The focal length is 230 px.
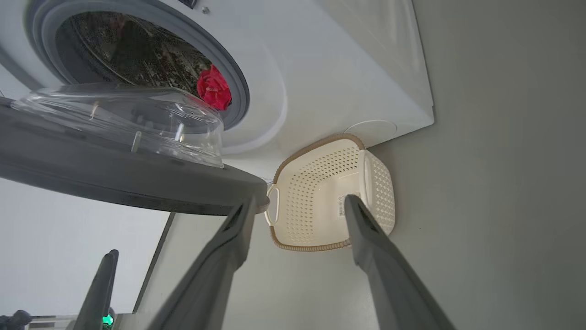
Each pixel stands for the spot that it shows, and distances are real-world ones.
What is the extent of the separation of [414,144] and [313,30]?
14.63 inches

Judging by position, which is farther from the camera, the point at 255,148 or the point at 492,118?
the point at 255,148

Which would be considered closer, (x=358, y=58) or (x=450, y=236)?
(x=358, y=58)

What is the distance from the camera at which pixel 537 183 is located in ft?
1.11

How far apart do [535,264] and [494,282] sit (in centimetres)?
6.2

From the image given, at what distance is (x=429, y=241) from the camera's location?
1.461 ft

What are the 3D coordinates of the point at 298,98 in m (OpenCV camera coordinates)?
(0.009, -0.144, 0.375)

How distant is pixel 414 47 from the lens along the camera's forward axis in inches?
15.90

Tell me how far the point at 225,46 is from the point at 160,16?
84mm

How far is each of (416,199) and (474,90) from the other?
0.25 meters

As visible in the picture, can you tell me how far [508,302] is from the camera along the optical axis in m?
0.33

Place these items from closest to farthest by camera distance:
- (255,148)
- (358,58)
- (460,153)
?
(358,58)
(460,153)
(255,148)

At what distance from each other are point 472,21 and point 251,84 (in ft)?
1.75

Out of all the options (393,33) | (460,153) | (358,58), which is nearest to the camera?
(358,58)

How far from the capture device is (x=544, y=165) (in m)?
0.34

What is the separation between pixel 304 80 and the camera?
1.097 ft

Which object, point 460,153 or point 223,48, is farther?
point 460,153

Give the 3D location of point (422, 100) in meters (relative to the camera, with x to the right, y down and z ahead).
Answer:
(0.218, -0.143, 0.375)

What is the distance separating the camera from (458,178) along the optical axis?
0.43 meters

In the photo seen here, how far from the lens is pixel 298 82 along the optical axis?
339mm

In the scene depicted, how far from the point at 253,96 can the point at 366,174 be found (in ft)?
0.80

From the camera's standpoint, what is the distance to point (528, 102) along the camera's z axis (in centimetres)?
37.3

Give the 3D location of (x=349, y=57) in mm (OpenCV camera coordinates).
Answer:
(73, -164, 287)
